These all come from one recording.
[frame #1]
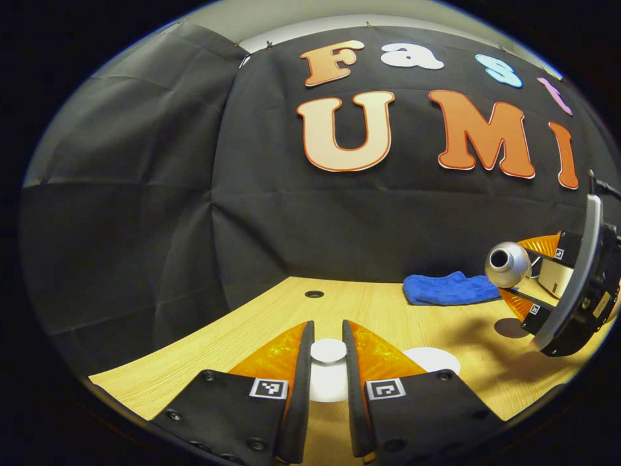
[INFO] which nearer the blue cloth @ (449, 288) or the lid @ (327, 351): lid
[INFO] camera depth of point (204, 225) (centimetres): 65.6
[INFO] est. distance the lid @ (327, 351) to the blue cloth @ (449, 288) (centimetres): 53.4
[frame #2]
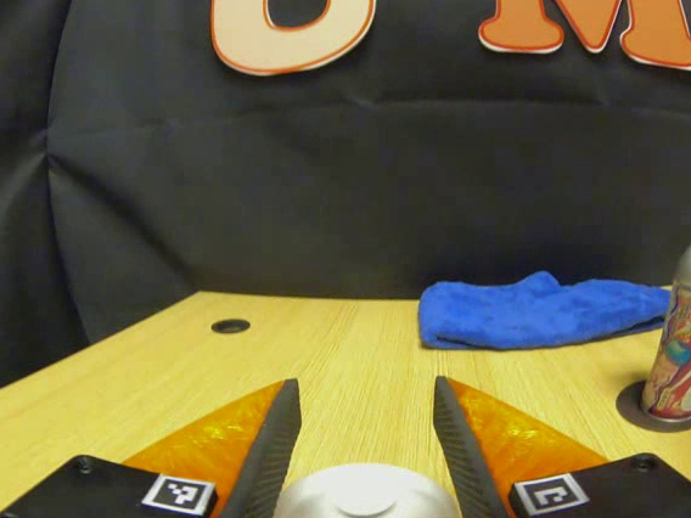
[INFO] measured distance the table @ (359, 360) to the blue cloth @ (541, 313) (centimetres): 23.2
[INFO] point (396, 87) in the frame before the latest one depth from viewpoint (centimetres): 48.0
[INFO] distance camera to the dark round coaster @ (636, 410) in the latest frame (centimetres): 24.1
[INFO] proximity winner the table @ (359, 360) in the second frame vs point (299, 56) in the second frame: table @ (359, 360) in the second frame
